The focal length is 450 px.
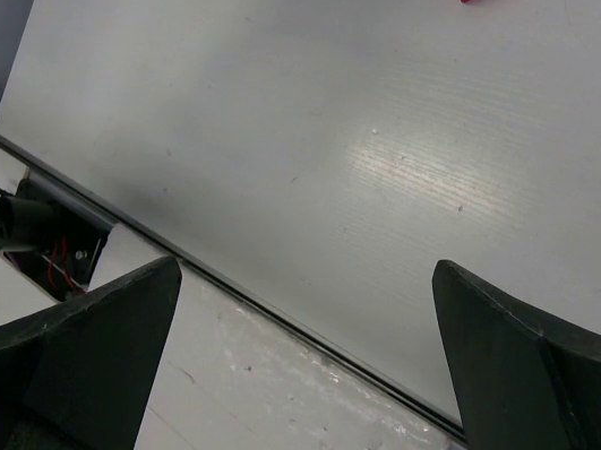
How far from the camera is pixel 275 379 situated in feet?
1.249

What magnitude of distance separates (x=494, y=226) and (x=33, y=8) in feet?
2.369

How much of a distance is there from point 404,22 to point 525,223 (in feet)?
0.611

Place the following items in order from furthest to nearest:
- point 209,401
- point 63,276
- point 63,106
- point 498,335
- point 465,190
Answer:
point 63,106 → point 63,276 → point 209,401 → point 465,190 → point 498,335

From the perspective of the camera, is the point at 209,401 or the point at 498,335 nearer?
the point at 498,335

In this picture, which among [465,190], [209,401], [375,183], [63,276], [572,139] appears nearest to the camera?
[572,139]

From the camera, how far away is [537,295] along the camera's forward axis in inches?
11.23

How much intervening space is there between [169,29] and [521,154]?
0.401 metres

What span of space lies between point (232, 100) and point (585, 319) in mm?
351

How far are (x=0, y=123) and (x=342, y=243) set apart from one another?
23.99 inches

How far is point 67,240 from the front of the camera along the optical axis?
54.6cm

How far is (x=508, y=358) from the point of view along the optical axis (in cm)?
8.7

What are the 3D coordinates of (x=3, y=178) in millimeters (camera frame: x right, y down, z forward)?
(-420, -67, 642)

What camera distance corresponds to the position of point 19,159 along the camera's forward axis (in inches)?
24.67

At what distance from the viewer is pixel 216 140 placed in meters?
0.446

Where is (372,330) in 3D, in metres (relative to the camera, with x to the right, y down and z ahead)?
(0.056, 0.082, 0.344)

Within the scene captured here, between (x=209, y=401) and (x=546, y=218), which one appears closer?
(x=546, y=218)

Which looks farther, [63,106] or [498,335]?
[63,106]

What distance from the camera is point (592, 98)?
0.906 ft

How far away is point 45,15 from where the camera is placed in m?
0.644

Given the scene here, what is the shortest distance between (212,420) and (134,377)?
327mm

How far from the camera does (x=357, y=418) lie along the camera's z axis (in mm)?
340

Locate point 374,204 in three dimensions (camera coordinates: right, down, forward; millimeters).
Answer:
(59, -17, 352)
